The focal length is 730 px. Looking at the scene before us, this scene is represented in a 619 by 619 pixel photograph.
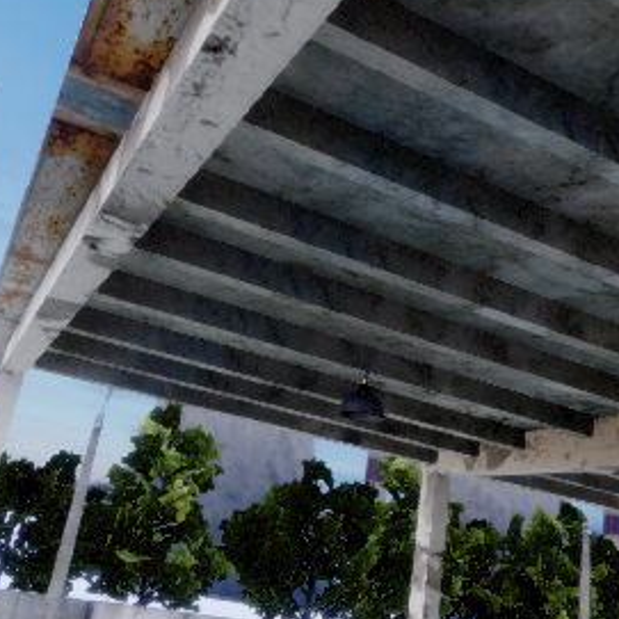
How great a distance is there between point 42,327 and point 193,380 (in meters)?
2.85

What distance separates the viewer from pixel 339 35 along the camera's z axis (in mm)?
3258

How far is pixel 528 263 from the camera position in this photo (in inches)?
237

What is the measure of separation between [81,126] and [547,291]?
13.8ft

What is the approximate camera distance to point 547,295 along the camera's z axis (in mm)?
6517

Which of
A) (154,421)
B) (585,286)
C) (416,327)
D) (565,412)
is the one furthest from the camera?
(154,421)

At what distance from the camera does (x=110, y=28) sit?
10.6 ft

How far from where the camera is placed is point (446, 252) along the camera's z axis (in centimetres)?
599

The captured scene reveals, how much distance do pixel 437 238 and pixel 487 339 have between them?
2002 mm

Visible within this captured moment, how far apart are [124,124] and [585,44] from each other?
94.6 inches

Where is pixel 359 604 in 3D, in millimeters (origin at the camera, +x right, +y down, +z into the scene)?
(2078, 12272, 30906)

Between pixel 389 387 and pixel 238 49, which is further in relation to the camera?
pixel 389 387

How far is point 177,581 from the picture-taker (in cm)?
2592

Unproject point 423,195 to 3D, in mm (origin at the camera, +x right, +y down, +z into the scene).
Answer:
(730, -741, 4693)

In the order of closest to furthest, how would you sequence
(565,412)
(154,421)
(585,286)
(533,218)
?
(533,218) → (585,286) → (565,412) → (154,421)

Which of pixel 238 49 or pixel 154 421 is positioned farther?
pixel 154 421

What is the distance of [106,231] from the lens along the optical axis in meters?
4.46

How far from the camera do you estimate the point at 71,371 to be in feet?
32.6

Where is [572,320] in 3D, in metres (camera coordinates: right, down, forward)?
(2.36, 0.09, 6.63)

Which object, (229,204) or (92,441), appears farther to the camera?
(92,441)

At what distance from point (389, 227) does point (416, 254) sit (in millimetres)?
411

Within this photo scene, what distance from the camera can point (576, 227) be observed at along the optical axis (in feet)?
17.3

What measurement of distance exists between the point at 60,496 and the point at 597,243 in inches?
855
